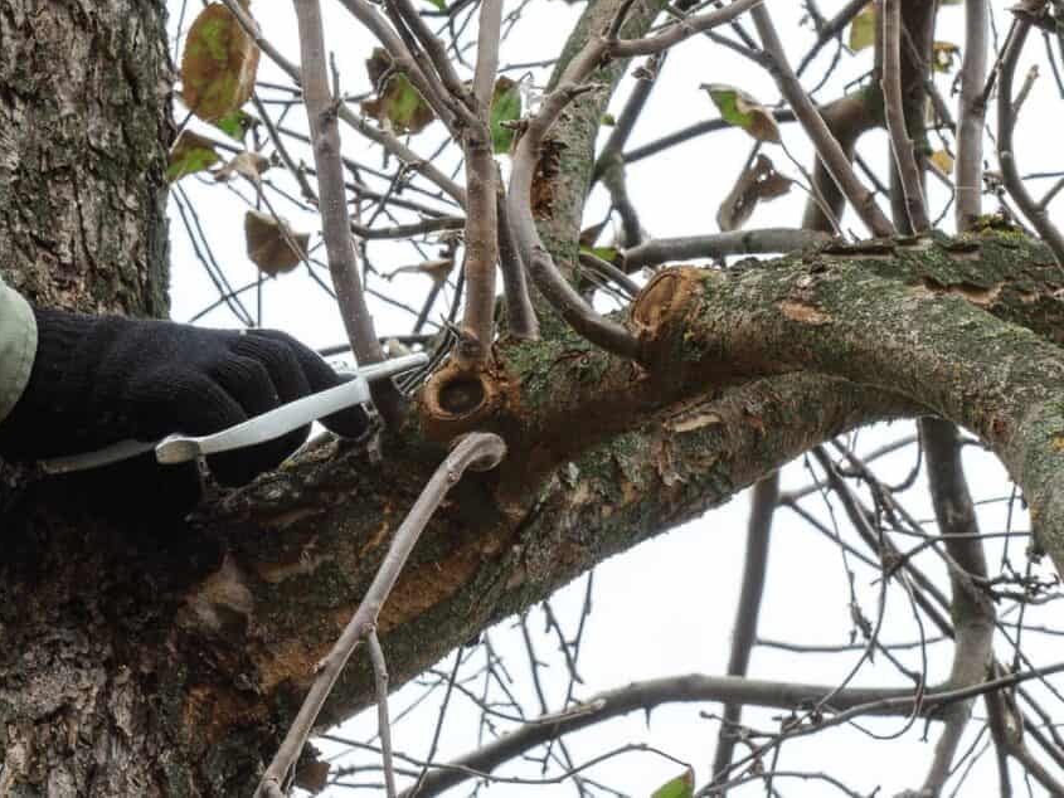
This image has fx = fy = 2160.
Distance (the yellow leaf at (218, 63), the knot on branch at (666, 310)): 0.39m
camera depth of the point at (515, 584): 1.11m
the knot on branch at (666, 310) depth estimate: 1.01m
depth of the yellow leaf at (218, 63): 1.29m
larger camera distance the point at (555, 204) or the black knit glove: the point at (555, 204)
camera depth of the point at (30, 560): 1.04m
est. distance the point at (555, 204) to the black knit glove at (160, 388): 0.39m
the point at (53, 113) camera distance: 1.21m
